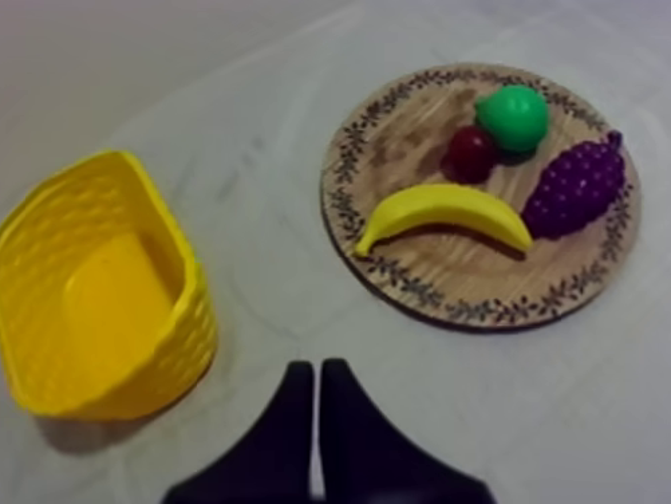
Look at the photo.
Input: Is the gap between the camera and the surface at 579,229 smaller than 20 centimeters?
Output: no
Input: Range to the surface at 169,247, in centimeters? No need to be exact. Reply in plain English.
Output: The camera is separated from the surface at 169,247 by 49 centimeters.
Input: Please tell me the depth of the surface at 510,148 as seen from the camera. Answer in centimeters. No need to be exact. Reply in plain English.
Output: The depth of the surface at 510,148 is 47 centimeters.
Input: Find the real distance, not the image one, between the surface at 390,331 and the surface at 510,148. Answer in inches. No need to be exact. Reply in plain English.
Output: The distance separating the surface at 390,331 and the surface at 510,148 is roughly 8 inches.
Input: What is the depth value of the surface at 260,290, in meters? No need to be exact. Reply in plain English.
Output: Along the camera's viewing axis, the surface at 260,290 is 0.48 meters out.
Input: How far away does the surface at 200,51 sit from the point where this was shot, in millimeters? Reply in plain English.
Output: In camera coordinates, the surface at 200,51 has a depth of 624 millimeters.
